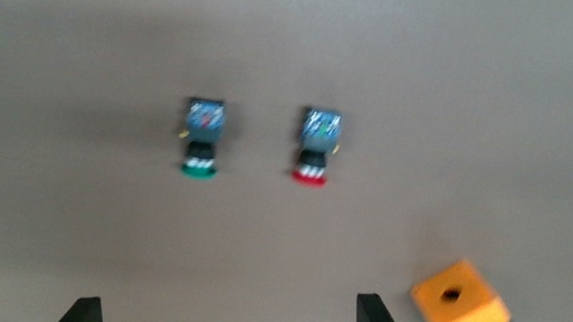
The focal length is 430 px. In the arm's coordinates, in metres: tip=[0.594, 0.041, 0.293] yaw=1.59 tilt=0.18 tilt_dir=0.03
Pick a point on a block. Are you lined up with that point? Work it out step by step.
Block: at (468, 316)
Where the gripper would land: (244, 118)
Gap right in the image ≈ 0.229 m
Gap up in the image ≈ -0.195 m
Image right, in the arm's axes = (cos(yaw), sin(yaw)) = (cos(1.59), sin(1.59)) = (-0.019, 1.000)
Image up, in the arm's axes = (-sin(yaw), cos(yaw)) = (-1.000, -0.019)
Move = gap right × image right + gap up × image up = 0.229 × (-0.019, 1.000) + (-0.195) × (-1.000, -0.019) = (0.191, 0.233) m
Target = tip + move = (0.594, 0.041) + (0.191, 0.233) = (0.785, 0.274) m
Length of the move = √(0.191² + 0.233²) = 0.301 m
Lined up (within 0.02 m)? 0.301 ≥ 0.02, so no
